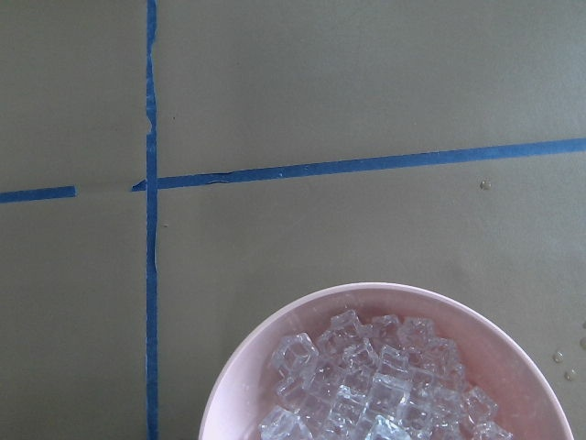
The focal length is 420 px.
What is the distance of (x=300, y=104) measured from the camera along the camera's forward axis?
1.190 ft

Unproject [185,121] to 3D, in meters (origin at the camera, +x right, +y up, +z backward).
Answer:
(-0.096, 0.086, -0.375)

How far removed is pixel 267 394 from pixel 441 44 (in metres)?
0.310

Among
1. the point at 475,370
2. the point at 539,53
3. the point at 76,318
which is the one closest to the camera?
the point at 475,370

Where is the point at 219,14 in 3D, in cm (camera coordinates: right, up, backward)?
(-6.8, 18.6, -38.4)

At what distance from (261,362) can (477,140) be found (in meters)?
0.239

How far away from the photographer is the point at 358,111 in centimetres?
35.5

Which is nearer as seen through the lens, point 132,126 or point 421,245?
point 421,245

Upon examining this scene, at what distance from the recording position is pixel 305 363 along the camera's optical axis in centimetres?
29.3

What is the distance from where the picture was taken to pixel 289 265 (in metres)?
0.347

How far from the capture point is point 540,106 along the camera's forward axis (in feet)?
1.103

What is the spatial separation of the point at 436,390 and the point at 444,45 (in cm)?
27.0

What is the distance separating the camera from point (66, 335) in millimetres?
364

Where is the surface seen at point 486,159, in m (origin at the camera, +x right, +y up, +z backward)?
(0.153, 0.047, -0.337)

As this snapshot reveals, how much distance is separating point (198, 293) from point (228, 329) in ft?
0.128

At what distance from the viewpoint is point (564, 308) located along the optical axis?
1.035 ft

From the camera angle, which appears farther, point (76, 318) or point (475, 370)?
point (76, 318)

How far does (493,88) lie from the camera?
34.3cm

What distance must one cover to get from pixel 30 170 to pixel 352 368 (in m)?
0.333

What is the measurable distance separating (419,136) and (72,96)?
315mm

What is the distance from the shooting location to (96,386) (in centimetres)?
35.5

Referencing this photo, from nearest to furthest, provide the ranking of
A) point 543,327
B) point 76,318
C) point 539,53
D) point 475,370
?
1. point 475,370
2. point 543,327
3. point 539,53
4. point 76,318

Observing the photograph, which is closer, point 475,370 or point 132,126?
point 475,370
